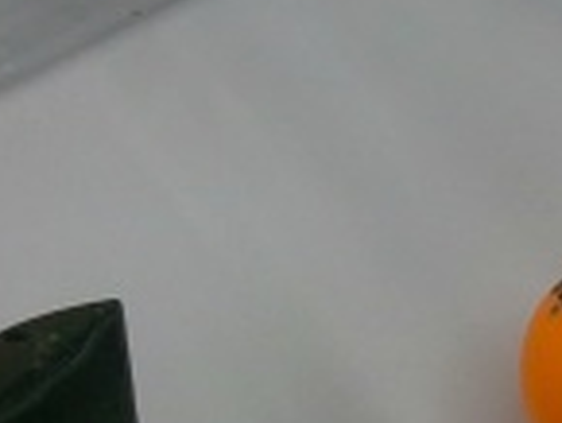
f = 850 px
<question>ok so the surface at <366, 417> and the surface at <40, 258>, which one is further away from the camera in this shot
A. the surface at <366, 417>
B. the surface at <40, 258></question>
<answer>B.</answer>
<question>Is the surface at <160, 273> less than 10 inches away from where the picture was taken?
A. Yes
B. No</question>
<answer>A.</answer>
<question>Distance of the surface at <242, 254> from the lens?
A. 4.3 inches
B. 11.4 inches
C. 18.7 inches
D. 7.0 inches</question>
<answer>D.</answer>
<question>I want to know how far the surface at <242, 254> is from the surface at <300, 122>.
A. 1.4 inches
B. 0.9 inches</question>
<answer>A.</answer>
